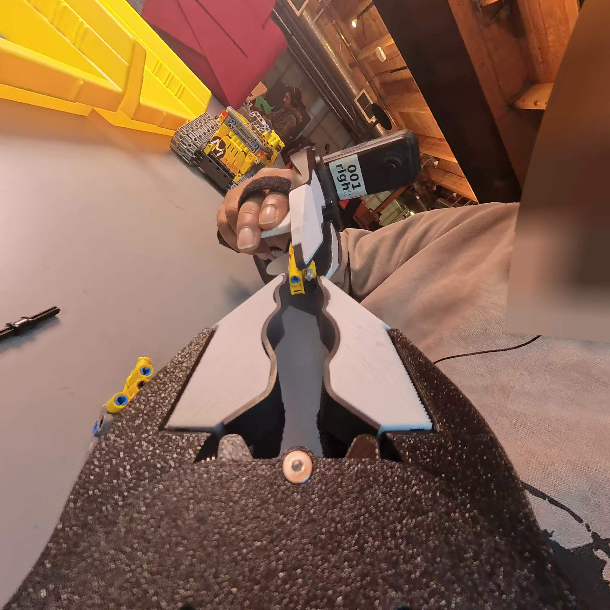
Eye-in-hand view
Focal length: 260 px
**Question:** Find the distance between the point at (495, 128) and the camera. Answer in cm. No need to be exact.
**Answer:** 350 cm

**Question:** what depth is the point at (388, 41) at
Answer in cm. No need to be exact.
**Answer:** 440 cm

**Question:** Is the point at (108, 82) less than 10 cm away from where the picture was taken?
**Answer:** nope

